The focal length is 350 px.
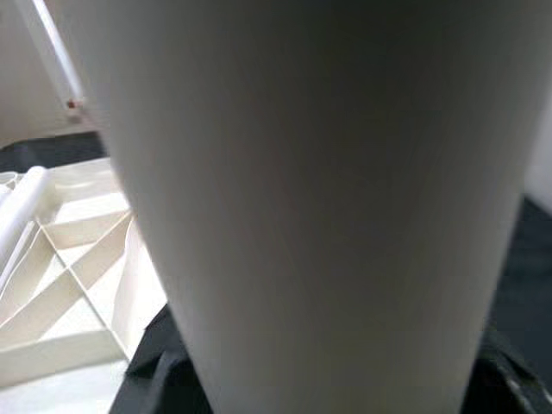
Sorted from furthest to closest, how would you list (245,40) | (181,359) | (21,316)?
(21,316)
(181,359)
(245,40)

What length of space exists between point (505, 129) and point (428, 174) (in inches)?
0.46

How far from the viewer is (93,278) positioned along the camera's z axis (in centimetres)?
33.8

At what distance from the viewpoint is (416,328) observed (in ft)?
0.172

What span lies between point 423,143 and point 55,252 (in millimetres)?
423

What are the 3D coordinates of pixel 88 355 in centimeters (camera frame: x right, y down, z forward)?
(-14.2, 11.7, 26.5)

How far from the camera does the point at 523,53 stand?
4.1cm

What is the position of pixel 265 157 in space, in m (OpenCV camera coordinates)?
(-0.001, -0.005, 0.043)

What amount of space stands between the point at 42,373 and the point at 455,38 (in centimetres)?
32.8

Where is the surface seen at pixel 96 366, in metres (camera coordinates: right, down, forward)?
(-0.134, 0.123, 0.260)

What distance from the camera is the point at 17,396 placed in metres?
0.247

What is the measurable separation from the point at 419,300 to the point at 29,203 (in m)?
0.514

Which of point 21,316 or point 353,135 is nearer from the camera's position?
point 353,135

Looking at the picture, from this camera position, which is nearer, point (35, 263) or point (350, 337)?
point (350, 337)

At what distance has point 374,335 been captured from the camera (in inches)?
2.06

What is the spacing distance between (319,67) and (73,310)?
0.348 metres

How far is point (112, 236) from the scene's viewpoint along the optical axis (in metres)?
0.365

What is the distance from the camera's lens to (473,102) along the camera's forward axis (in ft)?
0.137

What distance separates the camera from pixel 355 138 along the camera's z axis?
42 millimetres

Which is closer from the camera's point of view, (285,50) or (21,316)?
(285,50)

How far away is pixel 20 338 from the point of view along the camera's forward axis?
0.930 ft

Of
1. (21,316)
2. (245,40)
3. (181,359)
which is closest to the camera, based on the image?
(245,40)
